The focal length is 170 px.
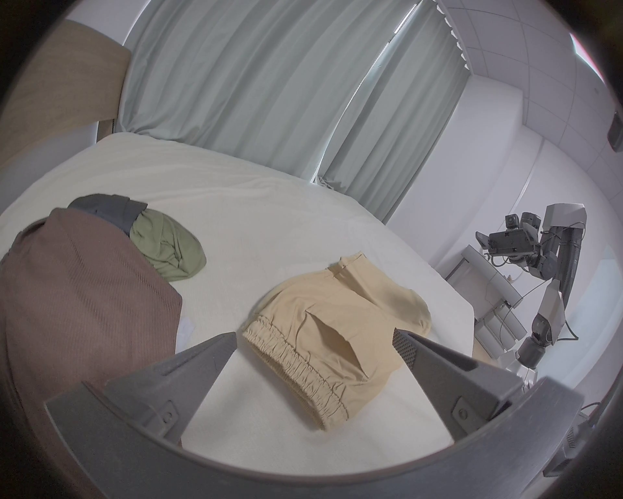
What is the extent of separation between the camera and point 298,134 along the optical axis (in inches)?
41.48

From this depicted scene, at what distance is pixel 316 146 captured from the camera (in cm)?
117.6

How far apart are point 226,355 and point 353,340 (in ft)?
0.52

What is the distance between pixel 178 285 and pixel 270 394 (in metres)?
0.18

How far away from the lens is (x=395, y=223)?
208.9 centimetres

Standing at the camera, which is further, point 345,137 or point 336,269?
point 345,137

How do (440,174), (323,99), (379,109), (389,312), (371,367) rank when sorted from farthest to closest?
(440,174)
(379,109)
(323,99)
(389,312)
(371,367)

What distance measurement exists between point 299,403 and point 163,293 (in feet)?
0.68

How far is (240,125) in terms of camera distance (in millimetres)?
859

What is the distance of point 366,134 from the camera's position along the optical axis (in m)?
1.23

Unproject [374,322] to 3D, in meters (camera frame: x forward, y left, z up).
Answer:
(0.252, -0.103, -0.119)

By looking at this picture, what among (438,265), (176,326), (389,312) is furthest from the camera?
(438,265)

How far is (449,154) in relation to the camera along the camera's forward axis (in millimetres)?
1511

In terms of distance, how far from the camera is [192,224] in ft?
0.96

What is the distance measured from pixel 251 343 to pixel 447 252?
2.69 m

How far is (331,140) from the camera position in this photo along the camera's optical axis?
1188mm

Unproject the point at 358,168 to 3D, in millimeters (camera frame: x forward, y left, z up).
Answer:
(1474, -449, 770)

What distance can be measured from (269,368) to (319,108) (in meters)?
1.39

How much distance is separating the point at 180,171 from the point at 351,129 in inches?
51.60

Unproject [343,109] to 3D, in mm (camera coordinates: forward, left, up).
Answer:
(1030, -242, 1056)

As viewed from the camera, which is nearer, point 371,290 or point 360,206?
point 371,290

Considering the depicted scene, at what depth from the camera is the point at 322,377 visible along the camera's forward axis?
0.15 meters

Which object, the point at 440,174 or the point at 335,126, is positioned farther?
the point at 440,174
